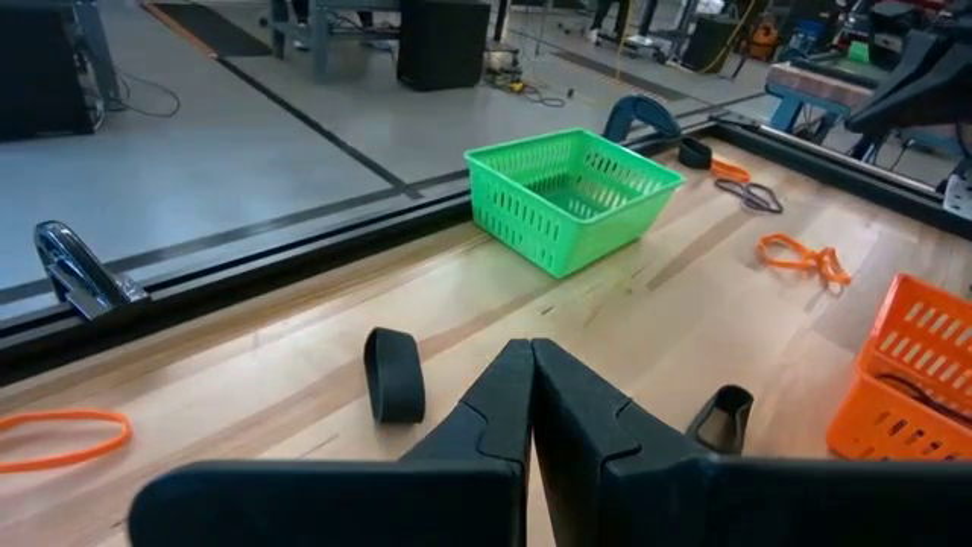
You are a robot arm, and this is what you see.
The green basket at (571, 195) is located 36 cm from the end effector's fingertips.
Distance from the claw tips to the orange basket at (889, 426) is estimated at 22 cm.
